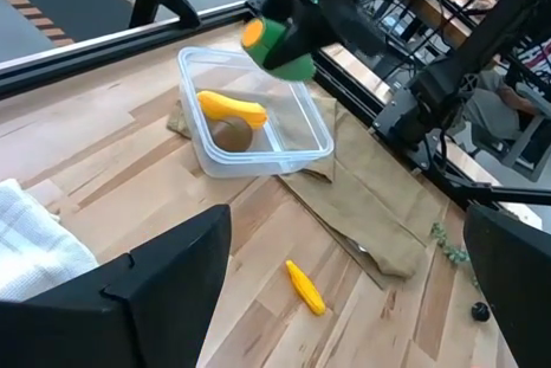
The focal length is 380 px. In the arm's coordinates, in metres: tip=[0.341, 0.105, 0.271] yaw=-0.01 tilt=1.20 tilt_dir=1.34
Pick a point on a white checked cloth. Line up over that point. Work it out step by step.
White checked cloth: pixel (13, 254)
Going straight down, the gripper lands: below the image
Error right in the image ≈ -0.124 m
Error up in the image ≈ 0.074 m
Image right, in the arm's axes = (cos(yaw), sin(yaw)) = (cos(-0.01), sin(-0.01)) = (1.000, -0.010)
Image up, in the arm's axes = (-sin(yaw), cos(yaw)) = (0.010, 1.000)
Move = error right × image right + error up × image up = -0.124 × (1.000, -0.010) + 0.074 × (0.010, 1.000) = (-0.123, 0.075) m
Goal = tip + move = (0.341, 0.105) + (-0.123, 0.075) = (0.218, 0.180) m
Distance to move = √((-0.123)² + 0.075²) = 0.144 m
Lined up already (within 0.02 m)? 0.144 ≥ 0.02, so no
